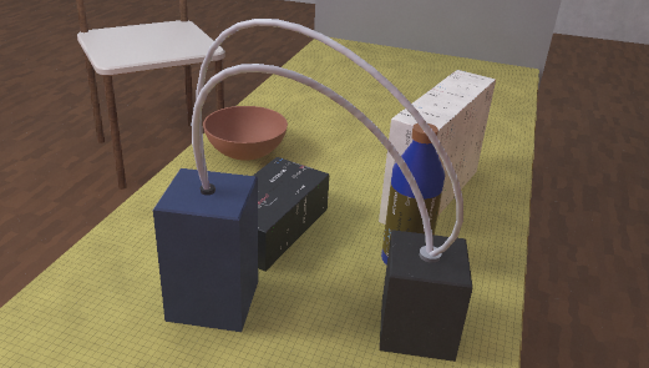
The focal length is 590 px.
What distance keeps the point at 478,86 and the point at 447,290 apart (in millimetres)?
401

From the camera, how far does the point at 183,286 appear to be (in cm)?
64.9

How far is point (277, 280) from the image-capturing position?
2.481 ft

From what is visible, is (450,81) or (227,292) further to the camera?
(450,81)

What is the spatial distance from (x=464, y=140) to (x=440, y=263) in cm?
30.6

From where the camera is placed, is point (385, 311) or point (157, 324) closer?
point (385, 311)

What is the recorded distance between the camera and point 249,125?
1.071 m

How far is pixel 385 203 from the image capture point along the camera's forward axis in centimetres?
85.4

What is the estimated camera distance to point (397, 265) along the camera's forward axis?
62.3 cm

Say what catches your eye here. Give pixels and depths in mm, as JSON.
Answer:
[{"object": "bowl", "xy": [246, 130], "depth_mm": 1070}]

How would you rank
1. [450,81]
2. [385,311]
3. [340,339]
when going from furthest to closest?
[450,81]
[340,339]
[385,311]

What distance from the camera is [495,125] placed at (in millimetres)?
1179

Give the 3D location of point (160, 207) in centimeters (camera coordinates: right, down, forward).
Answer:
(-16.8, 2.4, 60.1)

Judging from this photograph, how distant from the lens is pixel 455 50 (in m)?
1.509

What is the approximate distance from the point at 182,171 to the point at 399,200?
0.867 ft

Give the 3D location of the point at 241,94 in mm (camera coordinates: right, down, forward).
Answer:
(-408, -438, 2855)

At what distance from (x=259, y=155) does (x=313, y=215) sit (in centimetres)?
18.2

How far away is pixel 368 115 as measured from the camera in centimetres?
118.8
